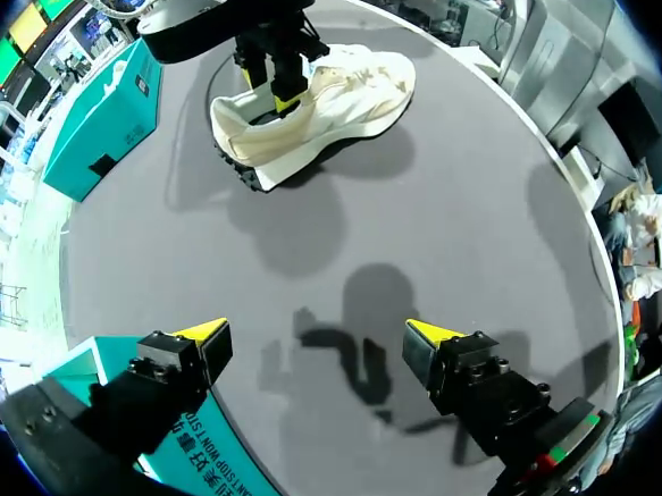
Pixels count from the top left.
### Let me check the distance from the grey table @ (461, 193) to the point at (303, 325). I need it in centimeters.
24.0

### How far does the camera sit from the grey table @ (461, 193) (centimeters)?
26.0

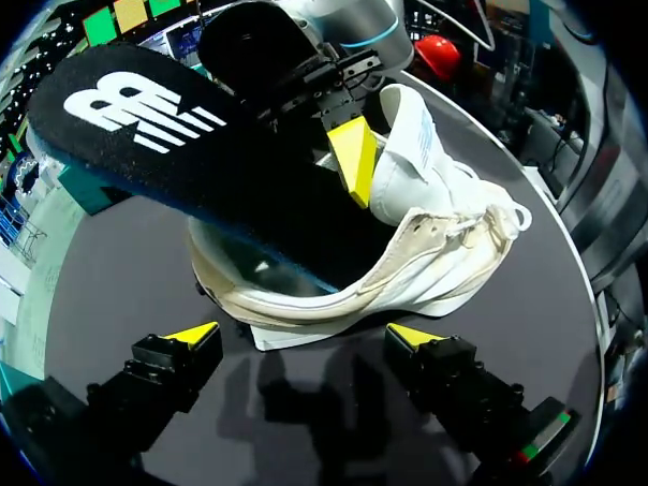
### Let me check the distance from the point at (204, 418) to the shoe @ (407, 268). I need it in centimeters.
20.6

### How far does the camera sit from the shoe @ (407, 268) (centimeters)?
11.3

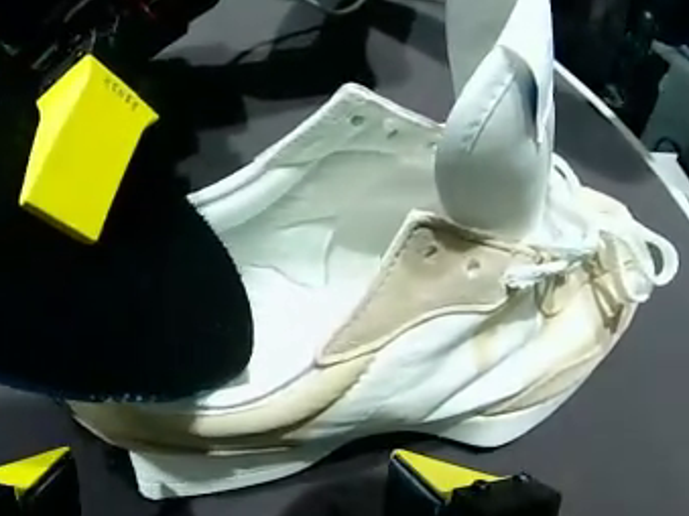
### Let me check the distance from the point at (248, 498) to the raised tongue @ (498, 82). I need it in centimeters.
17.3

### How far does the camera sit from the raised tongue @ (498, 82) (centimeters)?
7.9

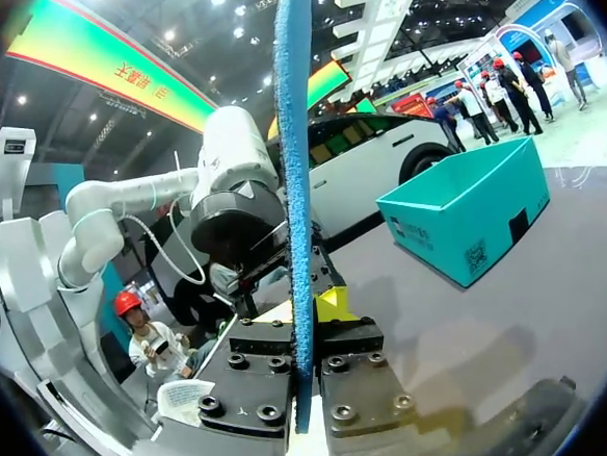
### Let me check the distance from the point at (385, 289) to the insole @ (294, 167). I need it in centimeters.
42.7

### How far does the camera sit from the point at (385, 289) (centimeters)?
42.8

